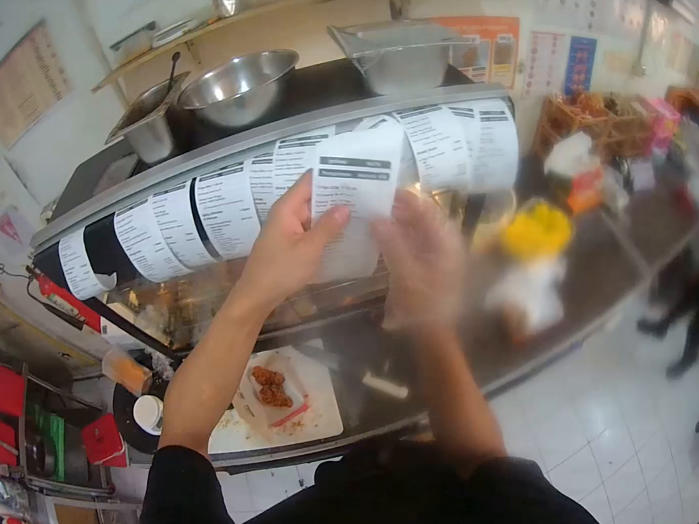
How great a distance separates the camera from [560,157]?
39.29 inches

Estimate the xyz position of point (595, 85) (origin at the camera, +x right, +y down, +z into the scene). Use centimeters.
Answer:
(106.1, -74.2, 85.6)

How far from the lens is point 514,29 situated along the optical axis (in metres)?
0.700

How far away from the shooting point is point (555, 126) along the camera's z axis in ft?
3.169

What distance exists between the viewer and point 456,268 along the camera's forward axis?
312 mm

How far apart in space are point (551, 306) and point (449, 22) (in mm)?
894

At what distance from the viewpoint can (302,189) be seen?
277mm

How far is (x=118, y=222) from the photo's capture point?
36.2 cm

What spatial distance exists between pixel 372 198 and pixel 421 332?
149 millimetres

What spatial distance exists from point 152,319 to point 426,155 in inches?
30.26

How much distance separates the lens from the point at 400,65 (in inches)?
15.15

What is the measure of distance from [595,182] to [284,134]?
48.56 inches

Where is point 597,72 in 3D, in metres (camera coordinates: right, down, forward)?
(1.066, -0.797, 0.821)

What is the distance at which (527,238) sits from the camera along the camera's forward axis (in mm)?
902

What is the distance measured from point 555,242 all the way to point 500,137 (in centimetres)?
71.5

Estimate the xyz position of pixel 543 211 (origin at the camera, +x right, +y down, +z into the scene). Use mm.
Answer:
(733, -184, 1001)

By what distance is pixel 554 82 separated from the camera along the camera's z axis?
0.889m
